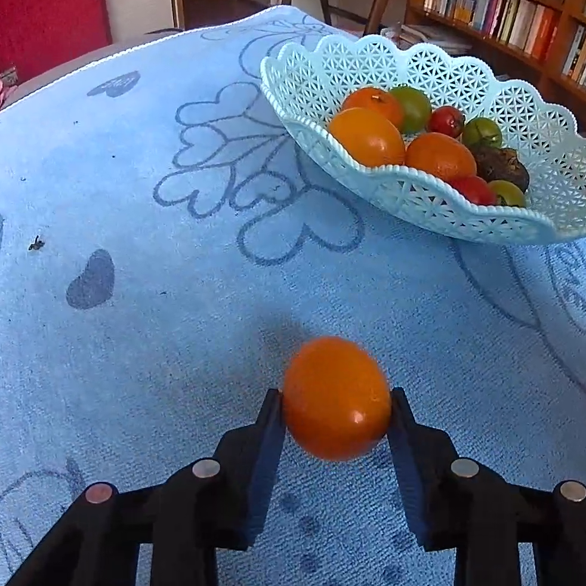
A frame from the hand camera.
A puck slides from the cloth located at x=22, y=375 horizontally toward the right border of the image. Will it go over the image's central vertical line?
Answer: yes
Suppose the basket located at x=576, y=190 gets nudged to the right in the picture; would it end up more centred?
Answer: no
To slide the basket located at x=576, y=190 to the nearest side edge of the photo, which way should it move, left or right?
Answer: right
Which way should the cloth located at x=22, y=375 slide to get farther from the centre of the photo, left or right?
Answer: left
